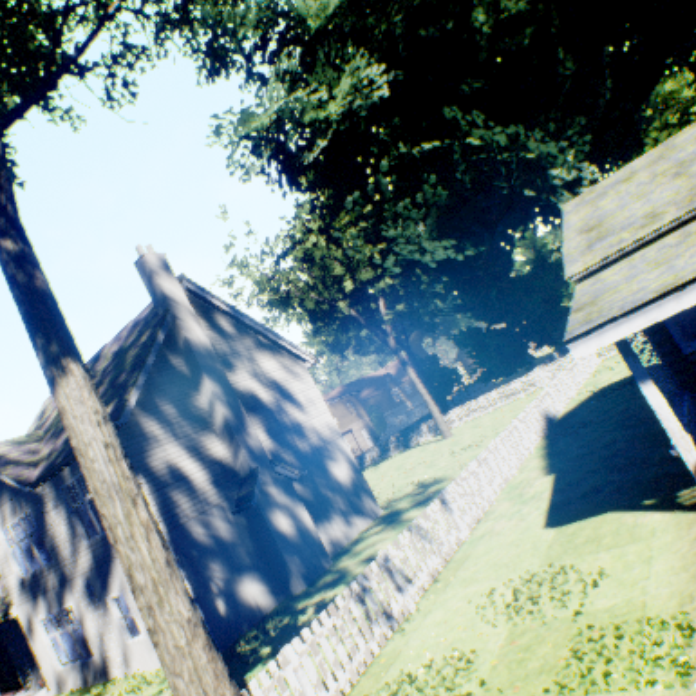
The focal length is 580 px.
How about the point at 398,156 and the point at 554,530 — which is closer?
the point at 554,530

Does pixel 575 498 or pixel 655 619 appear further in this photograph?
pixel 575 498

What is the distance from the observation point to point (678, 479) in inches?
472

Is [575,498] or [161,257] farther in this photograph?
[161,257]

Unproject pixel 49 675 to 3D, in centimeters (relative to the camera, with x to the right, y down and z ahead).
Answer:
(-1109, 1218, 1957)

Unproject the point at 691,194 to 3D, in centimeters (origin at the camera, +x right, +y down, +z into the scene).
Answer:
(683, -305, 1297)

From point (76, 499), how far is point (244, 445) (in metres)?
5.80

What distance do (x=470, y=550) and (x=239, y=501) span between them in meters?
7.41

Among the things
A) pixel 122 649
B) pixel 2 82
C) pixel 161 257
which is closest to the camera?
pixel 2 82

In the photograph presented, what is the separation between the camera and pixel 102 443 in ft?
22.7

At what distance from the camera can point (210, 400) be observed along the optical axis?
1868cm

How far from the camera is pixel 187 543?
15653 mm

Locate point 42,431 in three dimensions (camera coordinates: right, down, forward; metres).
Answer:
(-12.30, 3.37, 21.63)

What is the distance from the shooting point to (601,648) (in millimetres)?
7421

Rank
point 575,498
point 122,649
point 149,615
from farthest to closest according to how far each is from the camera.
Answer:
point 122,649
point 575,498
point 149,615

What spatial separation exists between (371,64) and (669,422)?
34.9 meters

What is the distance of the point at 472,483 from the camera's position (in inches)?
645

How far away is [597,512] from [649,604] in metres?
4.44

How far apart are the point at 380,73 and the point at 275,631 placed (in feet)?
116

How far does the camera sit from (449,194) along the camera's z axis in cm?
3916

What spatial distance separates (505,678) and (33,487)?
15767mm

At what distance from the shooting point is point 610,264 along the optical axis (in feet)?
43.7

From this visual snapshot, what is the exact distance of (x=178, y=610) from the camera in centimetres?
655
